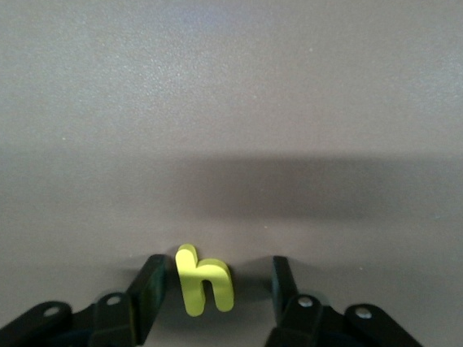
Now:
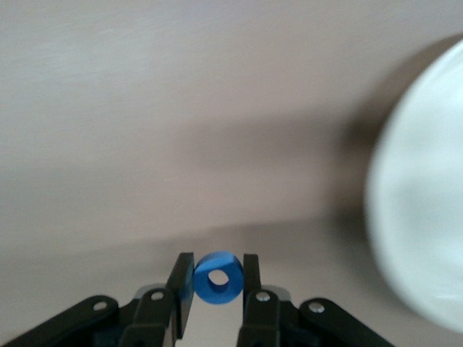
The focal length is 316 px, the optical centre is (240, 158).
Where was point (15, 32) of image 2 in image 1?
[226, 50]
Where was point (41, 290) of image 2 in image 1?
out of view
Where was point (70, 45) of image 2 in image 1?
[290, 79]
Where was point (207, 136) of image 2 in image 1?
[433, 223]
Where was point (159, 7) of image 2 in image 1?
[413, 54]
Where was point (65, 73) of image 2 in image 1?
[274, 111]
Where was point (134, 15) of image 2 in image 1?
[381, 57]
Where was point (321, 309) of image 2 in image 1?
on the gripper
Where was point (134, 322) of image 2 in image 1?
on the gripper
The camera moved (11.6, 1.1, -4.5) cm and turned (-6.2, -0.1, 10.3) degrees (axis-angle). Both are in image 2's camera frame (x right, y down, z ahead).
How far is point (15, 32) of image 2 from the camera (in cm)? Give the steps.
Same point in image 1: (226, 50)
Lens distortion: small
With the camera's turn undone = (226, 50) rotated by (6.2, 0.1, -10.3) degrees = (203, 15)
Disparity in x = 203 - 15 = 188 px
Pixels from centre = 203 - 240 = -37 px
Depth = (focal length * move right - pixels from centre * move ahead) / disparity = (316 * 11.6 - (-37) * (-4.5)) / 188 = (3665.6 - 166.5) / 188 = 3499.1 / 188 = 18.6 cm
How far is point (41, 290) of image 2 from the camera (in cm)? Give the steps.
Same point in image 1: out of view, so can't triangulate
Depth ≈ 21.6 cm
